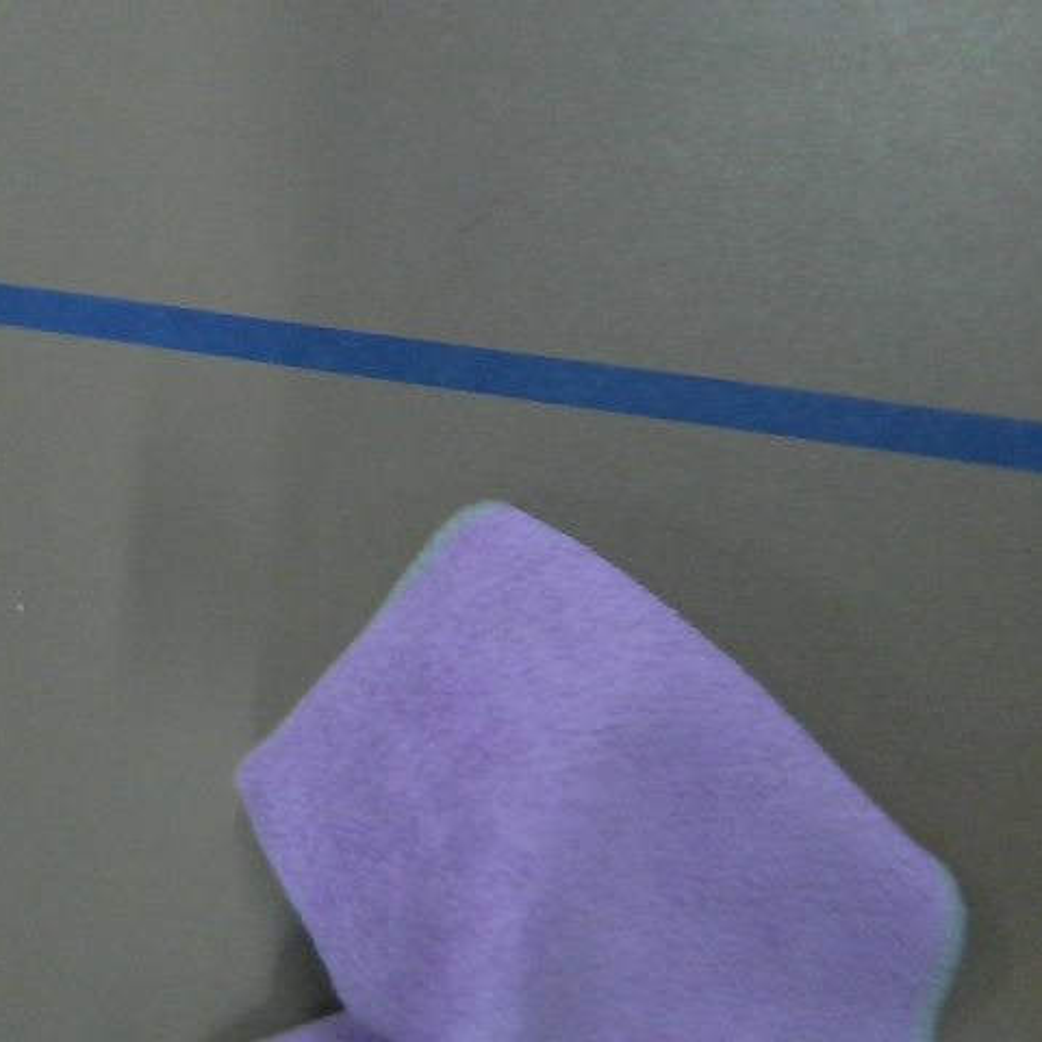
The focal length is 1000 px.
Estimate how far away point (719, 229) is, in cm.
21.5
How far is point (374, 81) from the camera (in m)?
0.23
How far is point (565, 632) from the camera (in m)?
0.19
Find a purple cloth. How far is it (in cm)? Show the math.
Position in the image: (543, 823)
Opposite edges: (239, 772), (843, 772)
Span in the image = 843 − 239 = 604 px
Physical span ≈ 11.8 cm
Distance from the camera = focal length × physical span / span in the image = 1000 × 11.8 / 604 = 19.5 cm
